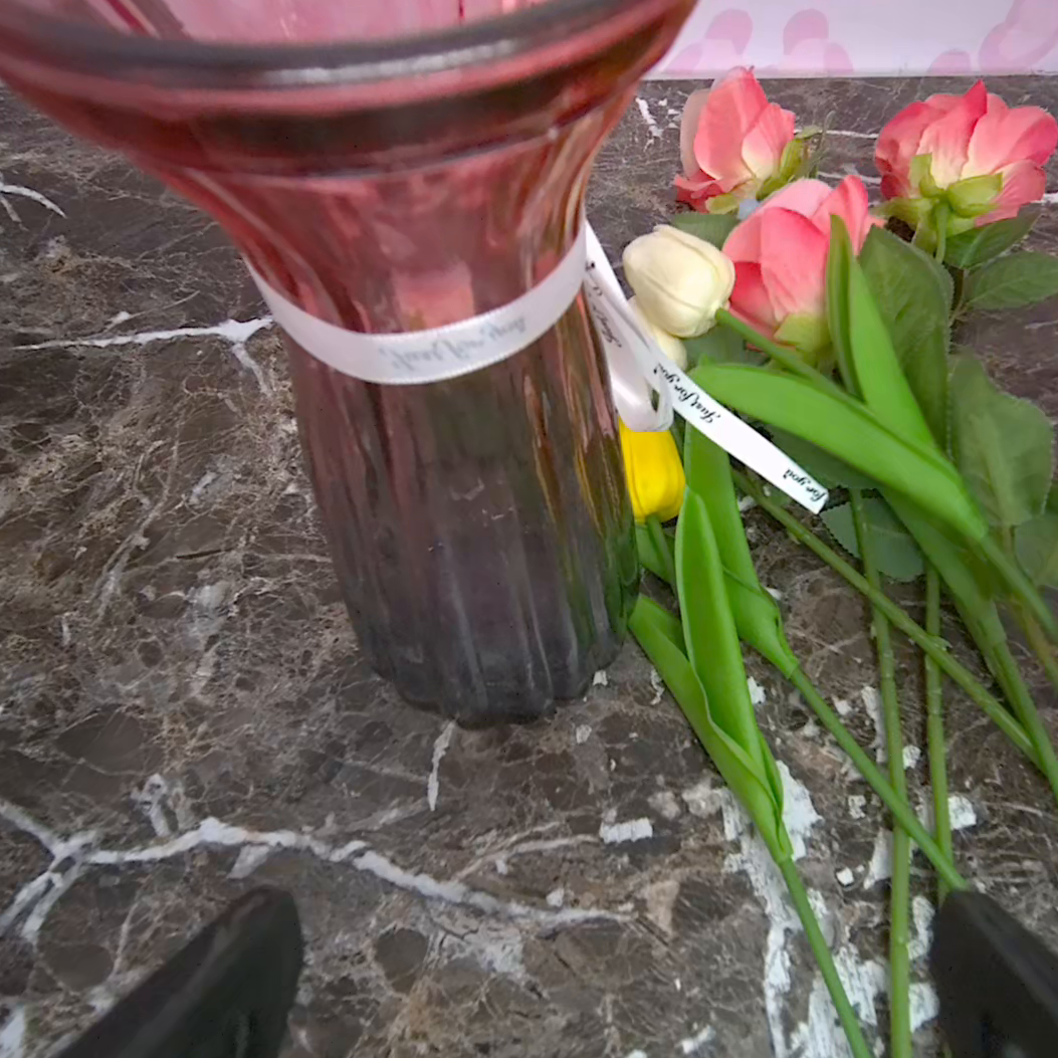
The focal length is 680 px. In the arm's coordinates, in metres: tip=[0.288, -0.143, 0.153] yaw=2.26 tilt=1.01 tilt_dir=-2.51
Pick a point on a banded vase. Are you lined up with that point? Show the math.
Banded vase: pixel (464, 524)
Going straight down, the gripper lands at: (570, 954)
Offset right in the picture ≈ -0.031 m
Offset up in the picture ≈ 0.074 m
Picture right, in the arm's axes = (cos(yaw), sin(yaw)) = (cos(2.26), sin(2.26)) = (-0.636, 0.772)
Picture up, in the arm's axes = (-sin(yaw), cos(yaw)) = (-0.772, -0.636)
Move = offset right × picture right + offset up × picture up = -0.031 × (-0.636, 0.772) + 0.074 × (-0.772, -0.636) = (-0.037, -0.071) m
New position = tip + move = (0.288, -0.143) + (-0.037, -0.071) = (0.251, -0.214) m
Length of the move = √((-0.037)² + (-0.071)²) = 0.080 m
Lined up (within 0.02 m)? 0.080 ≥ 0.02, so no
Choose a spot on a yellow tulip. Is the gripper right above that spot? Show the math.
Yellow tulip: pixel (650, 470)
Going straight down, the gripper lands at: (570, 954)
Offset right in the picture ≈ 0.025 m
Offset up in the picture ≈ 0.152 m
Picture right, in the arm's axes = (cos(yaw), sin(yaw)) = (cos(2.26), sin(2.26)) = (-0.636, 0.772)
Picture up, in the arm's axes = (-sin(yaw), cos(yaw)) = (-0.772, -0.636)
Move = offset right × picture right + offset up × picture up = 0.025 × (-0.636, 0.772) + 0.152 × (-0.772, -0.636) = (-0.133, -0.077) m
New position = tip + move = (0.288, -0.143) + (-0.133, -0.077) = (0.155, -0.220) m
Length of the move = √((-0.133)² + (-0.077)²) = 0.154 m
Lined up (within 0.02 m)? 0.154 ≥ 0.02, so no
